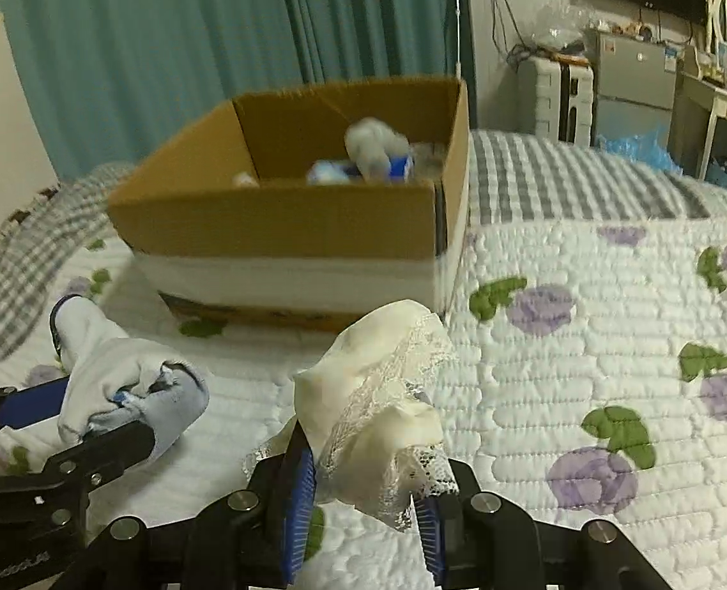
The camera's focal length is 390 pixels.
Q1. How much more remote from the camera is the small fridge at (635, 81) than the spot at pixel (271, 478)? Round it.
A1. 1.10 meters

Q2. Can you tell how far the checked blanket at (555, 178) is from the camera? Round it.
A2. 0.34 meters

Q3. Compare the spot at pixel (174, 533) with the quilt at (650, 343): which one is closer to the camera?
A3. The spot at pixel (174, 533)

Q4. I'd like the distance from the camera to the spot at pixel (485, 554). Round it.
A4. 0.06 meters

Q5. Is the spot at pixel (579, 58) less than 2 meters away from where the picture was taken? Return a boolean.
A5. True

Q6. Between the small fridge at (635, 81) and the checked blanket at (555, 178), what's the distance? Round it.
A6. 1.52 meters

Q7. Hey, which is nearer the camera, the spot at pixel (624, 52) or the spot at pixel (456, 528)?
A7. The spot at pixel (456, 528)

